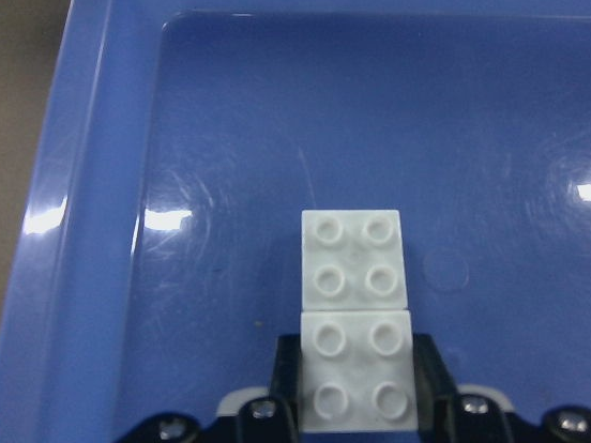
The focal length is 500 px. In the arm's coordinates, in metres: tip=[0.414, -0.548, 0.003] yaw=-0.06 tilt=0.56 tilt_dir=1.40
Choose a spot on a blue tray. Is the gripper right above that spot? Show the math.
Blue tray: pixel (102, 142)
Going straight down, the gripper lands at: (354, 365)
Error right in the picture ≈ -0.085 m
Error up in the picture ≈ 0.071 m
Picture right, in the arm's axes = (cos(yaw), sin(yaw)) = (cos(-0.06), sin(-0.06)) = (0.998, -0.060)
Picture up, in the arm's axes = (-sin(yaw), cos(yaw)) = (0.060, 0.998)
Move = error right · picture right + error up · picture up = -0.085 · (0.998, -0.060) + 0.071 · (0.060, 0.998) = (-0.081, 0.076) m
Goal = tip + move = (0.414, -0.548) + (-0.081, 0.076) = (0.333, -0.472) m
Length of the move = √((-0.081)² + 0.076²) = 0.111 m
Lined up (within 0.02 m)? 0.111 ≥ 0.02, so no
